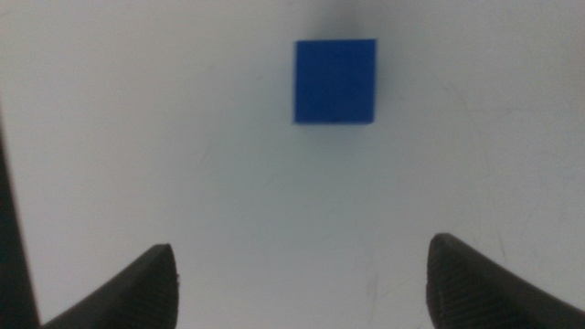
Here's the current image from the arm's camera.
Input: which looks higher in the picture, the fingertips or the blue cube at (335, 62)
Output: The blue cube at (335, 62).
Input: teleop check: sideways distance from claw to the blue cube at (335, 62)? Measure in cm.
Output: Right by 2.2 centimetres.
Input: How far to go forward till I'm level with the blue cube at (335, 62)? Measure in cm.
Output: 15.4 centimetres.
